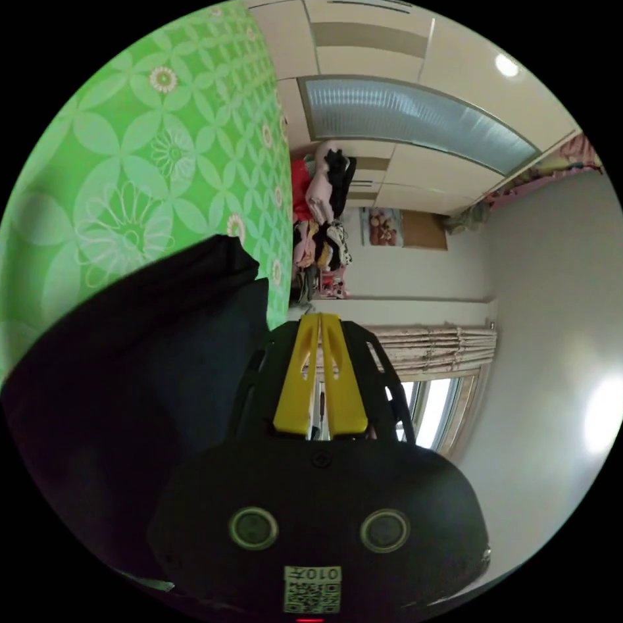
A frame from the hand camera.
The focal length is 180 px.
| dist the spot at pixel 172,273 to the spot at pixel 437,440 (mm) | 3613 |
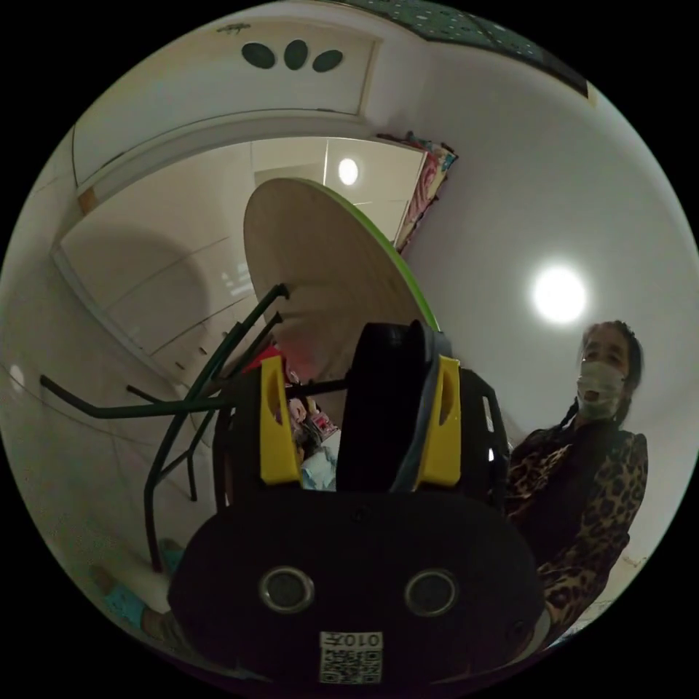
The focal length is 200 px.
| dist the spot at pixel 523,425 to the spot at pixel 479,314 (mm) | 1942 |
